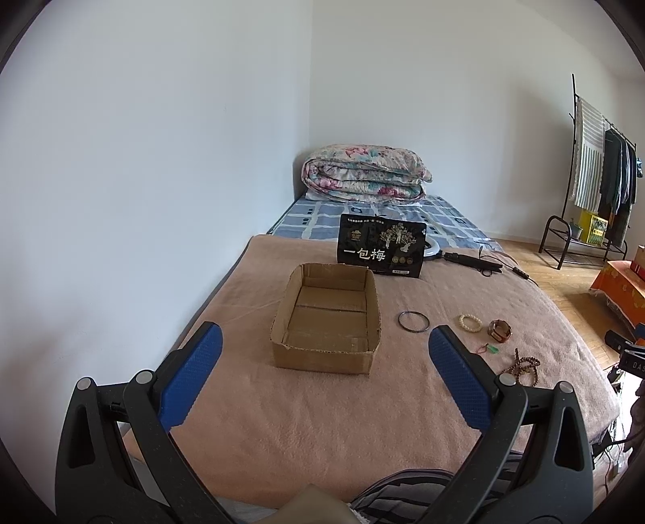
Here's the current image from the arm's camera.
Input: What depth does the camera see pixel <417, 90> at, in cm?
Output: 143.6 cm.
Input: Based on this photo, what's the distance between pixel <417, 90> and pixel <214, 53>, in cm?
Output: 158.7 cm.
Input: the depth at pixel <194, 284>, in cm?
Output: 49.3 cm.
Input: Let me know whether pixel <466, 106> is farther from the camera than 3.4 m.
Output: No.
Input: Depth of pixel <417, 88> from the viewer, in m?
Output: 1.426 m.
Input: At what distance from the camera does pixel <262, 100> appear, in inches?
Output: 29.2 in.
